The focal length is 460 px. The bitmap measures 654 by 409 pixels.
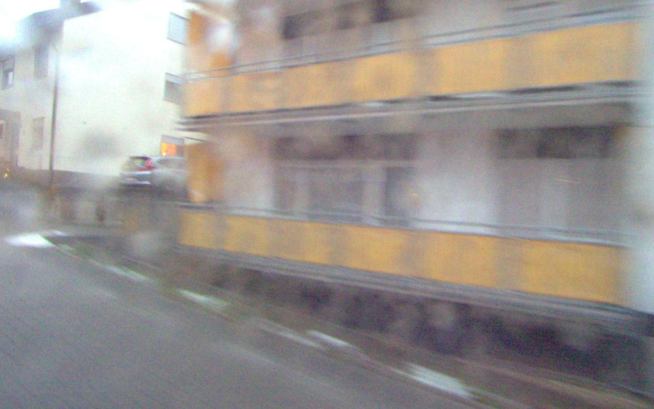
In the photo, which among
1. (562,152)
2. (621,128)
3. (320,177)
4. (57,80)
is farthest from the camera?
(57,80)

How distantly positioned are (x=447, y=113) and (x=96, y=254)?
6.33 meters

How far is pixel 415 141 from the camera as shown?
897cm

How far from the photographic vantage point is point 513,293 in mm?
6420

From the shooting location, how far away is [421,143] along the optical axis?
894cm

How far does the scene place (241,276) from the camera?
11492 millimetres

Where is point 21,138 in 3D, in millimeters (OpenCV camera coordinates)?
(-13155, -2753, 20810)

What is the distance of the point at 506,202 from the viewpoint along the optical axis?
8041 millimetres

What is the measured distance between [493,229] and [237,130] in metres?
5.91

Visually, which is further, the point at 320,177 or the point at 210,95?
the point at 320,177

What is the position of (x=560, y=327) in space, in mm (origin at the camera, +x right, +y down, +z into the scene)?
(3929, 1983, 7431)

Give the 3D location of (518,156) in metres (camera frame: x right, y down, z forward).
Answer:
(3.40, -0.81, 7.92)

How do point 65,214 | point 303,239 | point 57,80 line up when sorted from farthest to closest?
point 57,80 > point 65,214 > point 303,239

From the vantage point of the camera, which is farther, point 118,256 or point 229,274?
point 229,274

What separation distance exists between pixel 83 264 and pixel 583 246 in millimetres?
6974

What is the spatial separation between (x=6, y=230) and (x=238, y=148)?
16.5 feet

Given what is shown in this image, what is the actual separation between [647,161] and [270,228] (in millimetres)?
6557

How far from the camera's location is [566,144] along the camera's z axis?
7.42 metres

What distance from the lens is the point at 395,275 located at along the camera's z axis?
24.8 feet

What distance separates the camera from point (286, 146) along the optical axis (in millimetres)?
10852

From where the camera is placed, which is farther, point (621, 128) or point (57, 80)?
point (57, 80)

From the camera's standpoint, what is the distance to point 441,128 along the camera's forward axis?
28.1ft

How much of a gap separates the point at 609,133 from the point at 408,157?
3511 mm
